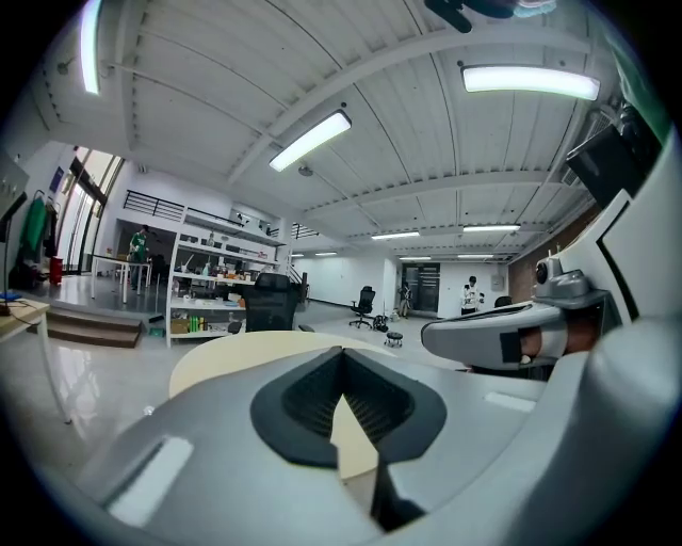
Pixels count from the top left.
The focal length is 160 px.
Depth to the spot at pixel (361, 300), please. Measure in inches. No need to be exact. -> 185 in.
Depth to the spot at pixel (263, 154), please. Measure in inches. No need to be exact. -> 76 in.
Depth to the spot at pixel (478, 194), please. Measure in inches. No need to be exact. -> 85 in.
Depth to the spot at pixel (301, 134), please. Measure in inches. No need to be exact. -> 51 in.
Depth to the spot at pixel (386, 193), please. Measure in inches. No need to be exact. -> 101 in.
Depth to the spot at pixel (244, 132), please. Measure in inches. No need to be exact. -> 59 in.
